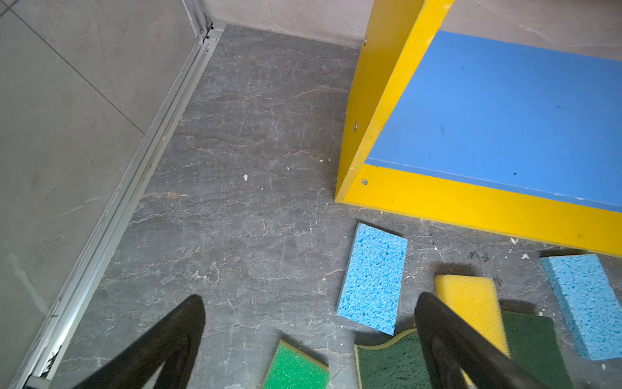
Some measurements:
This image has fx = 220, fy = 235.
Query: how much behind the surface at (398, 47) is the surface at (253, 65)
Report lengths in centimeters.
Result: 32
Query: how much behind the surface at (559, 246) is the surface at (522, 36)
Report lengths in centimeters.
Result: 8
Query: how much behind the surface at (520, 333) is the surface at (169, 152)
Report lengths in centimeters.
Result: 10
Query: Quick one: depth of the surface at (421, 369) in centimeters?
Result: 26
